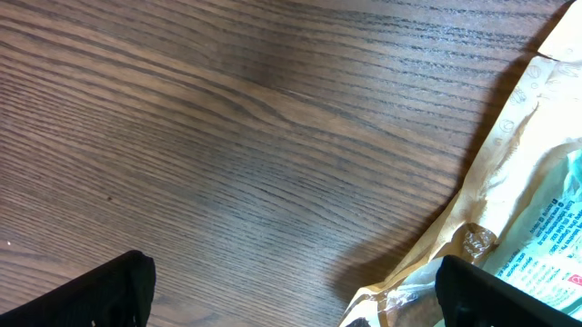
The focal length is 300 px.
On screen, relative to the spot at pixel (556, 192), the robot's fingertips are lower.
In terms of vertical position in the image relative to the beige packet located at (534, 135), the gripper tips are further down.
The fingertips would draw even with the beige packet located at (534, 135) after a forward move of 1.9 in.
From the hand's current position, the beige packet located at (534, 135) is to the right.
